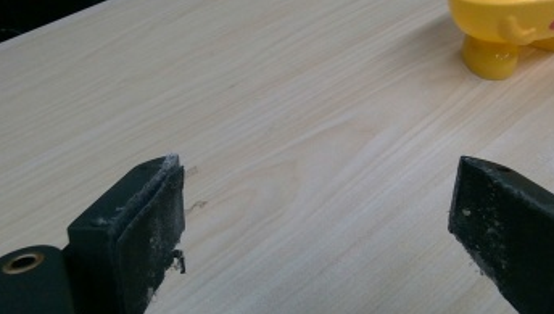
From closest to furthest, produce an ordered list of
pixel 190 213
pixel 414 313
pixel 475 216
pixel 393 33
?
pixel 475 216 → pixel 414 313 → pixel 190 213 → pixel 393 33

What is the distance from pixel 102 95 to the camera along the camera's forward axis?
294mm

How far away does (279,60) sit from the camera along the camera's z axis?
28.6 centimetres

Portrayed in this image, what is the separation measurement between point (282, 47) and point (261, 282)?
0.198m

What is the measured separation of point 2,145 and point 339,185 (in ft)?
0.850

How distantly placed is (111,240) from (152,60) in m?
0.285

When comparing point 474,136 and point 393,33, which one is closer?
point 474,136

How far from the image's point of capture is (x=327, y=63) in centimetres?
27.5

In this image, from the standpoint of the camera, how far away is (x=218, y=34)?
12.83 inches

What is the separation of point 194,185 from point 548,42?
264mm

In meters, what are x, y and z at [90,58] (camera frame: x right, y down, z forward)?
(-0.176, -0.093, 0.333)

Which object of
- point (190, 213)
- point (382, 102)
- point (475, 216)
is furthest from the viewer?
point (382, 102)

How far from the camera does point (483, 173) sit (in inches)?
3.32

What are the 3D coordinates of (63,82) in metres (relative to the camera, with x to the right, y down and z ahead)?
(-0.190, -0.066, 0.314)

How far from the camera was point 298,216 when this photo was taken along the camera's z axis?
0.196 metres

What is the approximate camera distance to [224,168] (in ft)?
0.739

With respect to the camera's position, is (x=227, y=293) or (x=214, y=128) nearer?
(x=227, y=293)

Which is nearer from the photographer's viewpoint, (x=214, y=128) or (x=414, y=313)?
(x=414, y=313)

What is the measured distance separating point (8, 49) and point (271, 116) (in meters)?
0.314

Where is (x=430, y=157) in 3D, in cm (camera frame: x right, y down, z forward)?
(9.2, 0.0, 20.6)

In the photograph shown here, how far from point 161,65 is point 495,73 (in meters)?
0.262

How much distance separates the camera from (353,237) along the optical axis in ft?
0.601

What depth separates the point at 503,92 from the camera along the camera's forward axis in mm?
228
